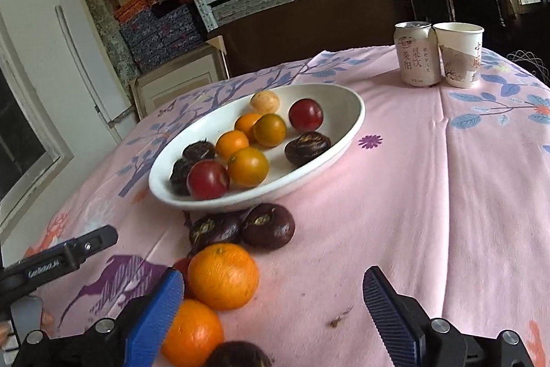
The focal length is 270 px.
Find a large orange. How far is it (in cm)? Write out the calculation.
Location: (224, 275)
Edge pixels: (193, 257), (254, 295)
Apparent span = sqrt((254 - 193)^2 + (295 - 257)^2) = 72 px
True span: about 4.5 cm
Distance = focal length * true span / apparent span = 270 * 4.5 / 72 = 16.9 cm
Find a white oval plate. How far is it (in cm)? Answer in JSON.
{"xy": [344, 109], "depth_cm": 29.6}
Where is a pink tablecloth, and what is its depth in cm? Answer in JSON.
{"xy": [472, 207], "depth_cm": 16.2}
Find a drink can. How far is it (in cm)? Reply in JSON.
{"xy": [417, 54], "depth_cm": 29.3}
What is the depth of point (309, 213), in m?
0.223
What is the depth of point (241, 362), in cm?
12.3
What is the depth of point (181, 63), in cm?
121.0
